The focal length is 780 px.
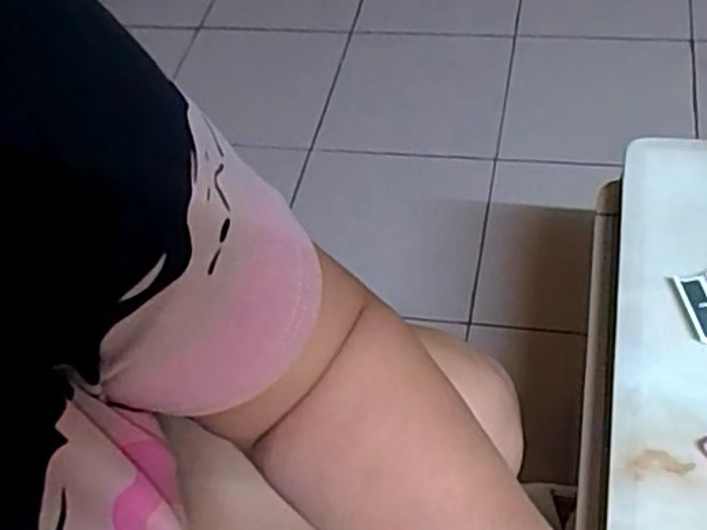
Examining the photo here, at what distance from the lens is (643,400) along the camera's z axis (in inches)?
18.52

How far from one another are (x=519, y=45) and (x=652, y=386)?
101.9 centimetres

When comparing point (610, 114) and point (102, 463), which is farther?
point (610, 114)

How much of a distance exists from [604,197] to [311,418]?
0.411m

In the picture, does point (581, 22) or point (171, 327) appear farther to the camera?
point (581, 22)

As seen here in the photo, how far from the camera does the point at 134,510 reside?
0.287m

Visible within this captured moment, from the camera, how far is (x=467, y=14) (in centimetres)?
139.9

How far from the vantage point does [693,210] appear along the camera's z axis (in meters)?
0.548

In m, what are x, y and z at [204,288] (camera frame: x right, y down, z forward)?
(-0.050, 0.008, 0.270)

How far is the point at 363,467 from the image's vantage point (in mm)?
331

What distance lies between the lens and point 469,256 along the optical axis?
3.713ft

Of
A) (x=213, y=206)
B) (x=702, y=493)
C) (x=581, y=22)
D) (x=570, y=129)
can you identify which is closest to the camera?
(x=213, y=206)

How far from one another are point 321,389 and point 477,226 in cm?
81.0

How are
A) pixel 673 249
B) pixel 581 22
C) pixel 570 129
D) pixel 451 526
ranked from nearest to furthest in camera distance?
pixel 451 526
pixel 673 249
pixel 581 22
pixel 570 129

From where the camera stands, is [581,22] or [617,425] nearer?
[617,425]

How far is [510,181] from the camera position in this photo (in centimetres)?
113.1

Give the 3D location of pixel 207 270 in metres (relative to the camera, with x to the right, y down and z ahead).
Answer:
(-0.049, 0.002, 0.269)

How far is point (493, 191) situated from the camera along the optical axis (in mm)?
1133

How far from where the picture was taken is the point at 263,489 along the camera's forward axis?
0.440m

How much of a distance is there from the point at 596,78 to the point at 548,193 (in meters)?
0.411

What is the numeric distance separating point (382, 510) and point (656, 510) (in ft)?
0.655

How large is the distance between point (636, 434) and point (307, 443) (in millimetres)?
225

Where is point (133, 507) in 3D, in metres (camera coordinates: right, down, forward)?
(-0.078, 0.087, 0.286)
